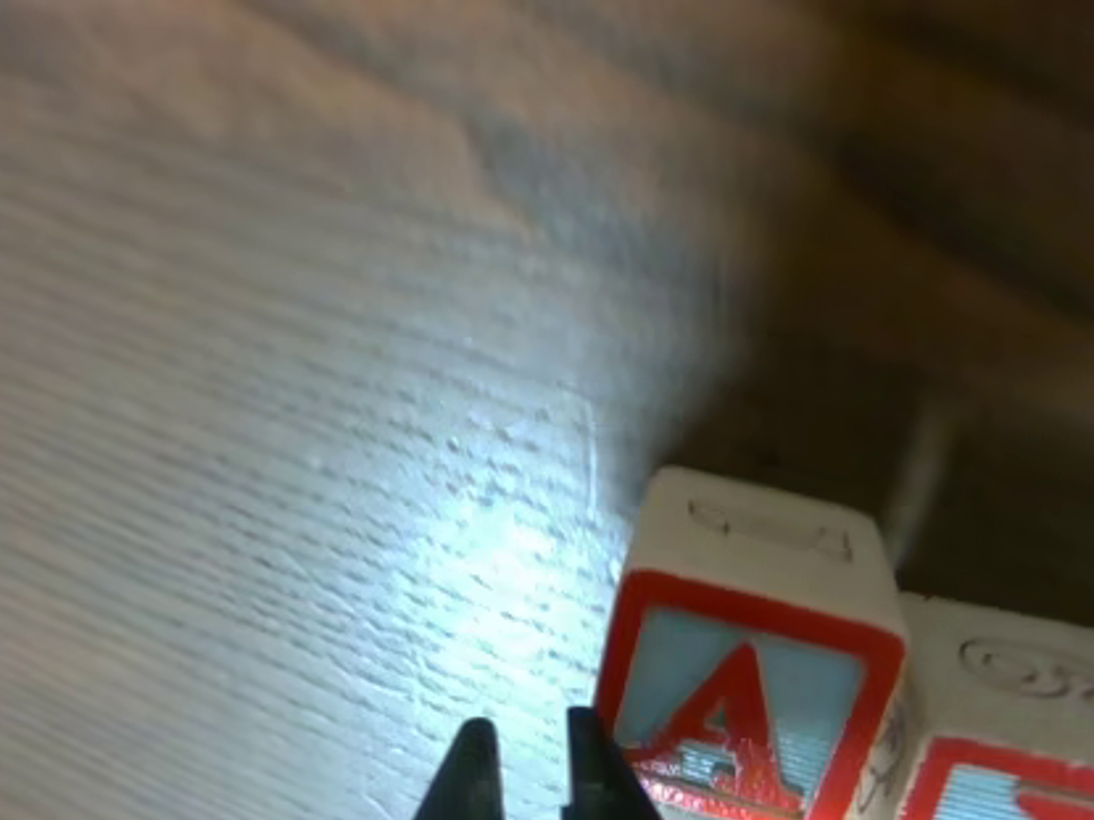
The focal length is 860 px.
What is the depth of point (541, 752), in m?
0.139
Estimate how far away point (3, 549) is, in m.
0.155
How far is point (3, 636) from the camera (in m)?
0.163
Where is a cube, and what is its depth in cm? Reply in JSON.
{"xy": [757, 636], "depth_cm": 8.9}
